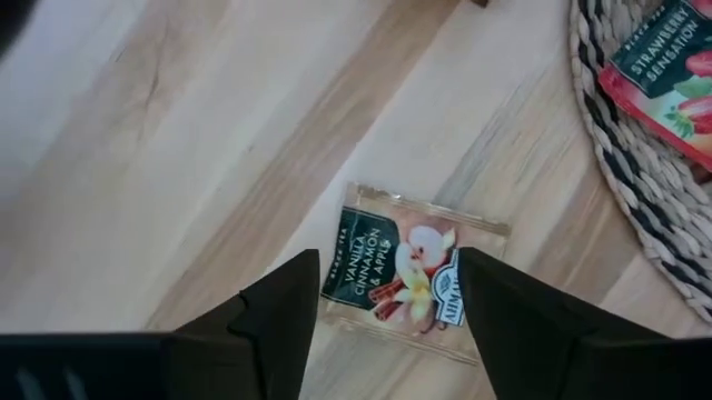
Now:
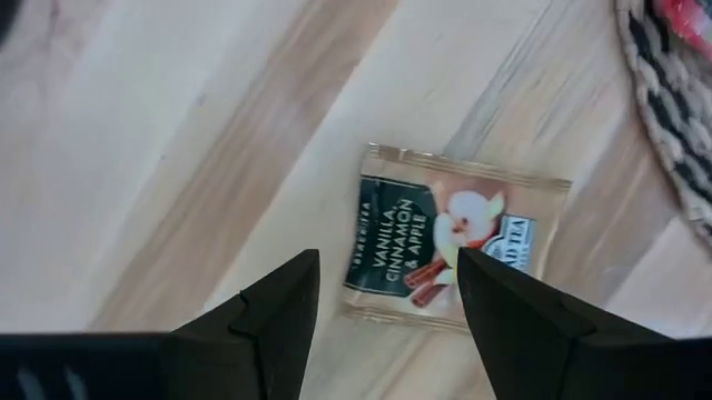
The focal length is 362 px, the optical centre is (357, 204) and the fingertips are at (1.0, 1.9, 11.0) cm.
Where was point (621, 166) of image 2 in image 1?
[587, 209]
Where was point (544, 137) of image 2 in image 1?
[521, 185]
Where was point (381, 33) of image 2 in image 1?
[390, 100]
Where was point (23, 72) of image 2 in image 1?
[126, 125]
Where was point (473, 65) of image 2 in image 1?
[461, 126]
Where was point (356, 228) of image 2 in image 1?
[335, 248]
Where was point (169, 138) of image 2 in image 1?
[223, 175]
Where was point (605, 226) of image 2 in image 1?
[576, 259]
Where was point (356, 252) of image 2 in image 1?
[333, 268]
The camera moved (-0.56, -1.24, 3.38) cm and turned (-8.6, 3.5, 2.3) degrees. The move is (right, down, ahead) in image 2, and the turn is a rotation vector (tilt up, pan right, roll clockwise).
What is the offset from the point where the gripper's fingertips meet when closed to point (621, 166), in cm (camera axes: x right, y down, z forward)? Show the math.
Same point in image 1: (587, 209)
Lens distortion: small
Without the rotation = (587, 209) rotated by (8.6, -3.5, -2.3) degrees = (558, 147)
Disparity in x = 558 - 621 = -63 px
Pixels from centre = 558 - 357 = 201 px
Depth = (focal length * move right - pixels from centre * move ahead) / disparity = (362 * (-0.56) - 201 * 3.38) / (-63) = (-202.72 - 679.38) / (-63) = -882.1 / (-63) = 14.0 cm
Right of the camera = (x - centre x) * depth / focal length = (621 - 357) * 14.0 / 362 = 10.2 cm
Down from the camera = (y - centre y) * depth / focal length = (166 - 204) * 14.0 / 362 = -1.5 cm
Offset = (right, down, depth) - fingertips = (10.2, -1.5, 14.0) - (1.0, 1.9, 11.0) = (9.2, -3.4, 3.0) cm
Would closing now pinch that exact spot? no
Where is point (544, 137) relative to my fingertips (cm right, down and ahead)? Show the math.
Same point in image 1: (521, 185)
Lens distortion: small
Without the rotation = (521, 185) rotated by (8.6, -3.5, -2.3) degrees = (496, 125)
Disparity in x = 496 - 544 = -48 px
Pixels from centre = 496 - 357 = 139 px
Depth = (focal length * move right - pixels from centre * move ahead) / disparity = (362 * (-0.56) - 139 * 3.38) / (-48) = (-202.72 - 469.82) / (-48) = -672.54 / (-48) = 14.0 cm
Right of the camera = (x - centre x) * depth / focal length = (544 - 357) * 14.0 / 362 = 7.2 cm
Down from the camera = (y - centre y) * depth / focal length = (137 - 204) * 14.0 / 362 = -2.6 cm
Offset = (right, down, depth) - fingertips = (7.2, -2.6, 14.0) - (1.0, 1.9, 11.0) = (6.2, -4.5, 3.0) cm
Would closing now pinch that exact spot? no
